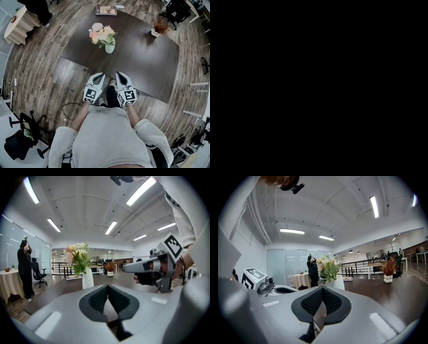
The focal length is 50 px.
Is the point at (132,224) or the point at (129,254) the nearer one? The point at (132,224).
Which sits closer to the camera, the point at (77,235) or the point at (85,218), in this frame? The point at (85,218).
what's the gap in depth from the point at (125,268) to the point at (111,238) 4.20m.
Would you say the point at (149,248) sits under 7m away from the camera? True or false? True.
